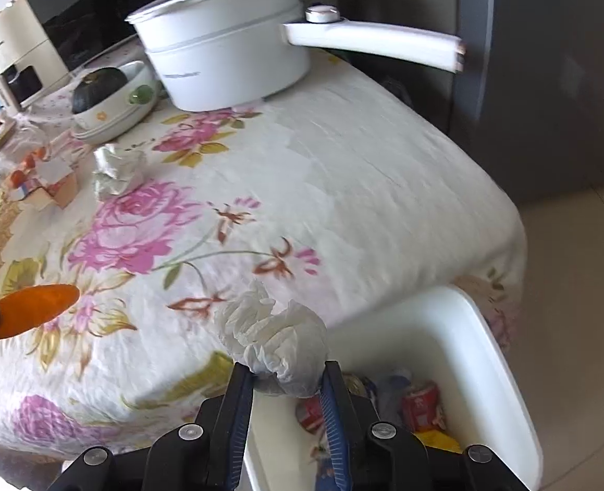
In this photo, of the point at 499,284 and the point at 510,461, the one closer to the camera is the point at 510,461.
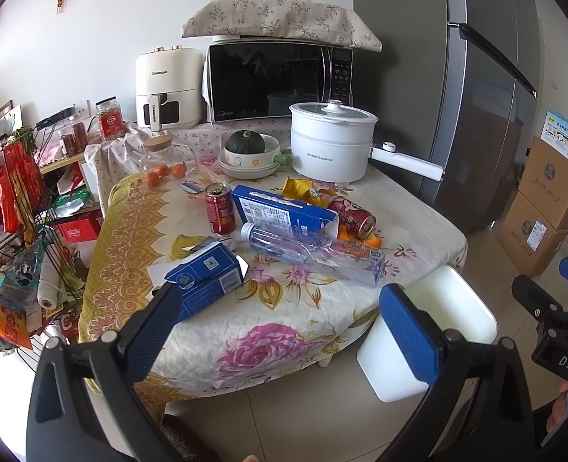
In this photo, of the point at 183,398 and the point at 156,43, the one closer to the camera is the point at 183,398.
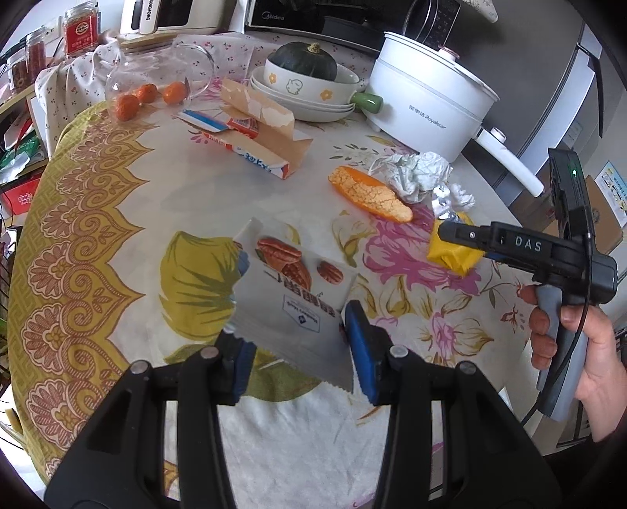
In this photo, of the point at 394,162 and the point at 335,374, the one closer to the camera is the point at 335,374.
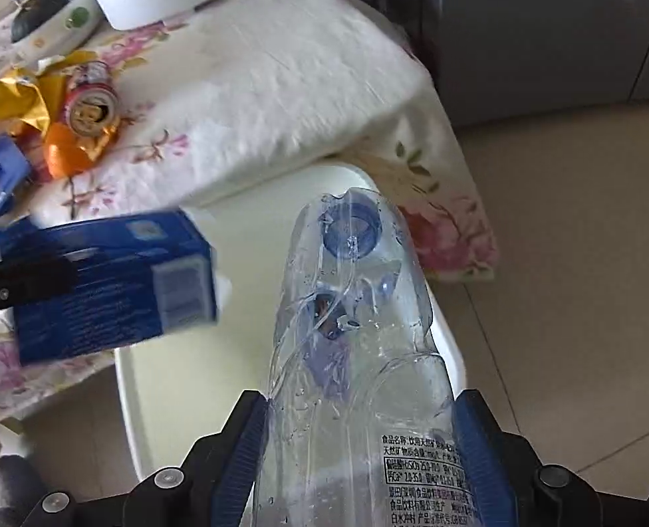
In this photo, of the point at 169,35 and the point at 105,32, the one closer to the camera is the point at 169,35.
